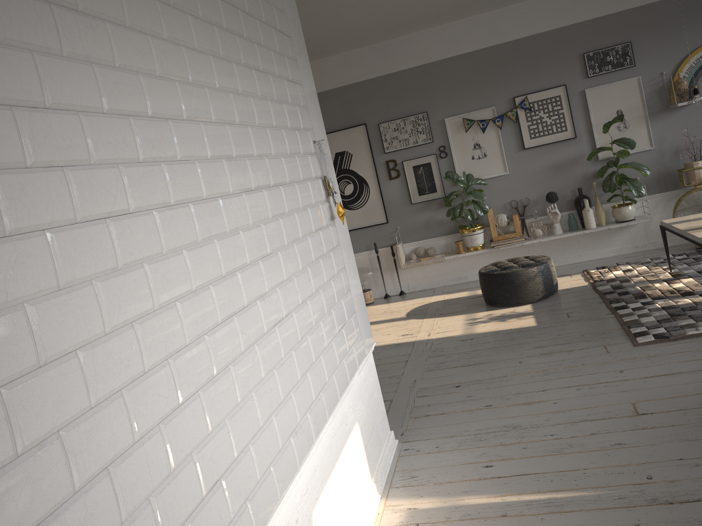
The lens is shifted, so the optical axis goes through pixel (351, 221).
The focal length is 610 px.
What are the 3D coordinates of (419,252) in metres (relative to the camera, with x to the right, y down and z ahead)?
(0.81, 0.37, 7.22)

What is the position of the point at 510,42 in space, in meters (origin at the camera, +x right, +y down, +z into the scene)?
(1.80, -2.03, 6.84)

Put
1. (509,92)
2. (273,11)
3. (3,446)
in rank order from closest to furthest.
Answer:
(3,446) → (273,11) → (509,92)

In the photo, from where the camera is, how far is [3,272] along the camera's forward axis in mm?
1036

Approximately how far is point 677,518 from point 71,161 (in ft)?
7.94

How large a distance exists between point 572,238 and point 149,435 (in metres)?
6.36

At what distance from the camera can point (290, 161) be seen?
8.60 feet

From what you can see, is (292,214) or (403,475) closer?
(292,214)

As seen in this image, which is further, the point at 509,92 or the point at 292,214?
the point at 509,92

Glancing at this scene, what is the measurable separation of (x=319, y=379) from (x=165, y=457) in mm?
1095

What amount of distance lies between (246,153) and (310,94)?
108 cm

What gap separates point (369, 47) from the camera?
720 cm

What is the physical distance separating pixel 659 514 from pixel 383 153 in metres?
5.41

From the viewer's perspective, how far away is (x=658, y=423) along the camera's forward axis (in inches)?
118

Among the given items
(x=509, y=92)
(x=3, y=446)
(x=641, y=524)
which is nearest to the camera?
(x=3, y=446)

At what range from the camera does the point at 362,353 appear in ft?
10.2

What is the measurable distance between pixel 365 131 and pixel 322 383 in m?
5.17

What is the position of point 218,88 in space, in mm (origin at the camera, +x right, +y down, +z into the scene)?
(-452, -456, 2069)

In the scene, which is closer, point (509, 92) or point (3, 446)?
point (3, 446)

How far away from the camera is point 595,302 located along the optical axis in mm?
5250

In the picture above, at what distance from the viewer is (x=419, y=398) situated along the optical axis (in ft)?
13.2

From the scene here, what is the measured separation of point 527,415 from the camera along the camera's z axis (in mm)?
3412

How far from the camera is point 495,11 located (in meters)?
6.84
